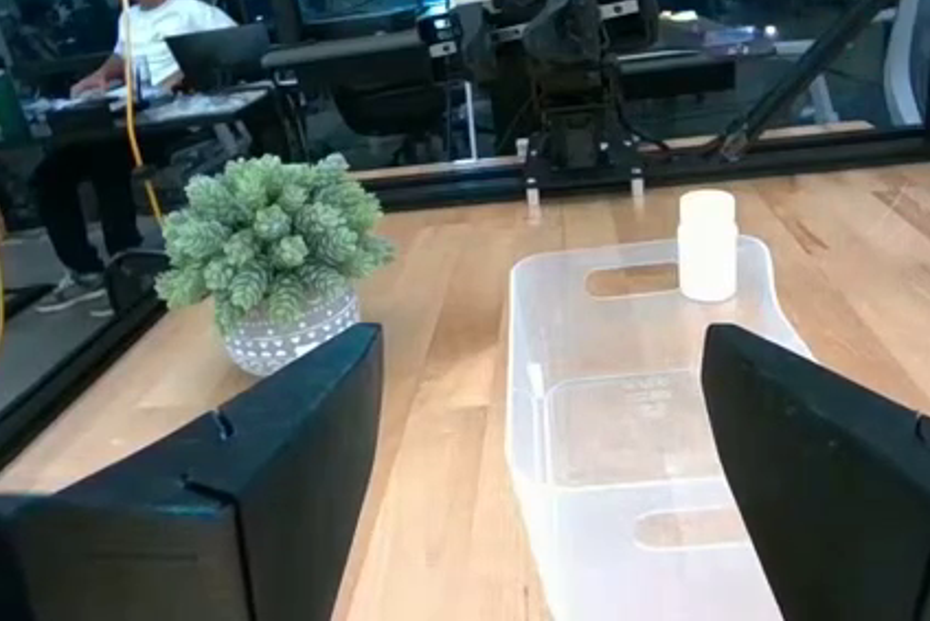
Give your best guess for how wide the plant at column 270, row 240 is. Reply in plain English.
The real width of the plant at column 270, row 240 is roughly 0.130 m.
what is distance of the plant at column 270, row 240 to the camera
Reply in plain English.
The plant at column 270, row 240 has a depth from the camera of 0.431 m.
